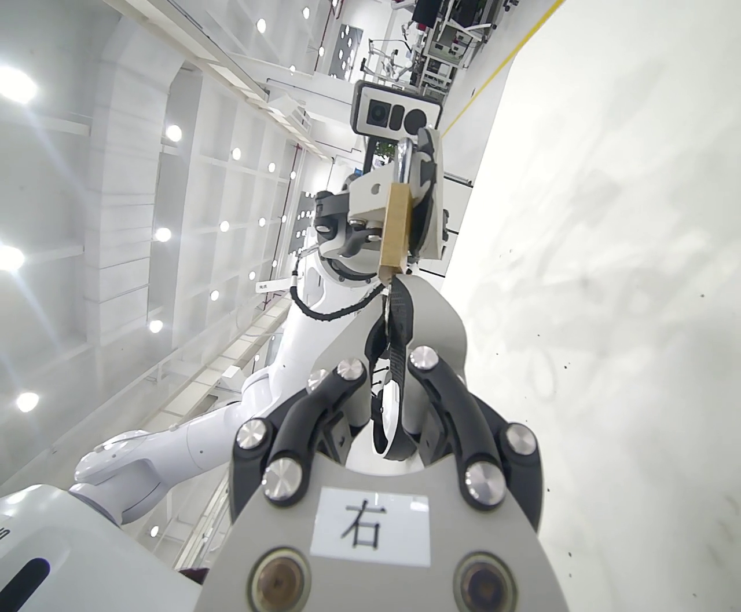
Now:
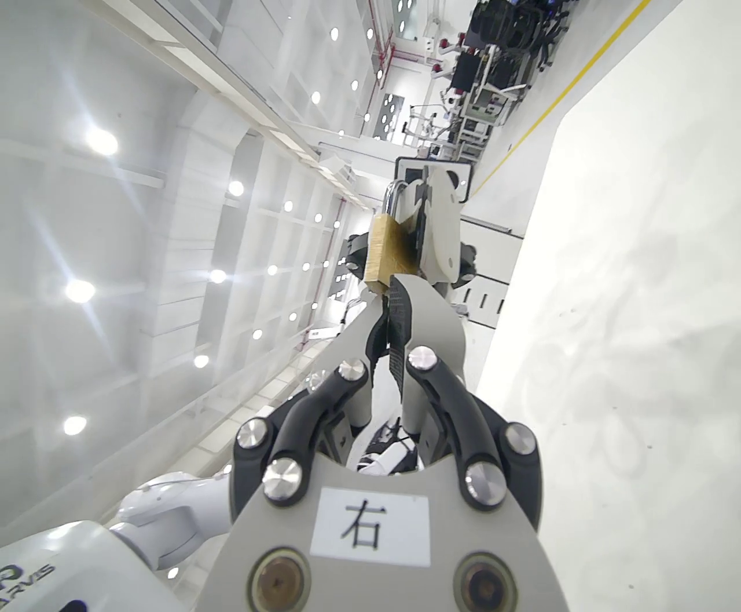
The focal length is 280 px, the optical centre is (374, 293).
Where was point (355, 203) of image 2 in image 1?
[311, 151]
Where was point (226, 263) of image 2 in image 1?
[170, 219]
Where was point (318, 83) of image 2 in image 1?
[263, 9]
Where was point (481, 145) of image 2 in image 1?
[445, 89]
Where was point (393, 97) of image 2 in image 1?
[351, 29]
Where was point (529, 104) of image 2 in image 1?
[494, 46]
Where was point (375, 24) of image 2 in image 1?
out of view
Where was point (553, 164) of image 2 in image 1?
[505, 105]
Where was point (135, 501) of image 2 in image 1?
[91, 461]
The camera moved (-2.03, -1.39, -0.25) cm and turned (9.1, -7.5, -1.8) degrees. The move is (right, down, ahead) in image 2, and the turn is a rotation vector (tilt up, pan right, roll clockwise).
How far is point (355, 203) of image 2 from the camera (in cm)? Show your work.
In image 1: (311, 151)
Lens distortion: small
Corrected for the turn = (311, 151) rotated by (-9.1, 7.5, 1.8) degrees = (355, 204)
Disparity in y = 204 − 203 = 1 px, too small to triangulate
Depth by eye ≈ 661.9 cm
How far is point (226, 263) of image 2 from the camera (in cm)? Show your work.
In image 1: (170, 219)
Lens distortion: too large to triangulate
Depth by eye ≈ 419.8 cm
